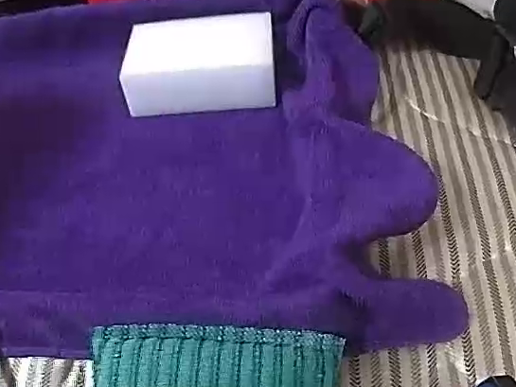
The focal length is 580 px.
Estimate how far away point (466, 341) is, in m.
0.22
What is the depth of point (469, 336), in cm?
22.0
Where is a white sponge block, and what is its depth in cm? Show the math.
Position in the image: (180, 62)
Endpoints: (120, 69), (273, 59)
Apparent span = sqrt((273 - 120)**2 + (69 - 59)**2) = 153 px
Real span ~ 8.1 cm
Distance from the camera = focal length * real span / apparent span = 580 * 8.1 / 153 = 30.7 cm
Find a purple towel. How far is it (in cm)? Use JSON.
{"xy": [48, 216], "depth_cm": 28.2}
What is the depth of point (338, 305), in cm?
20.0
